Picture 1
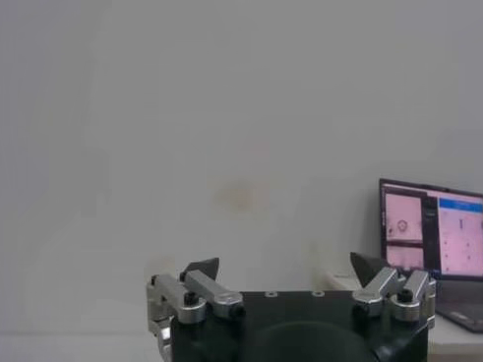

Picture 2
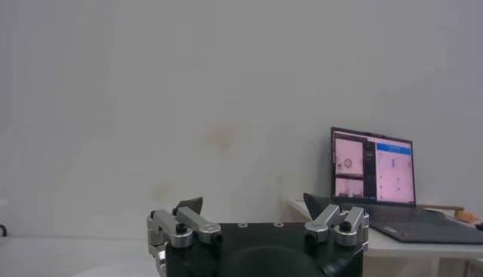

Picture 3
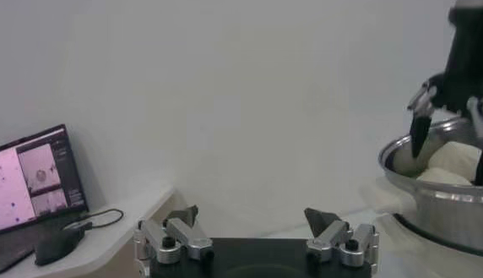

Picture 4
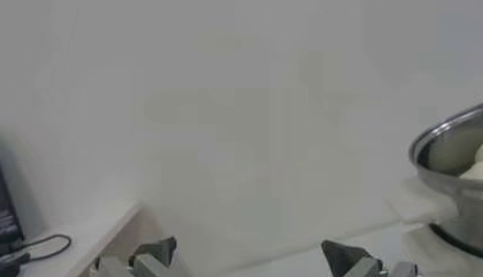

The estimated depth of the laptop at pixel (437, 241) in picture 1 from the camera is 76 cm.
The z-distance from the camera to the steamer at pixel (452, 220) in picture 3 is 28 cm.
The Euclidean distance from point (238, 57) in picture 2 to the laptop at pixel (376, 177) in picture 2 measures 59 cm.
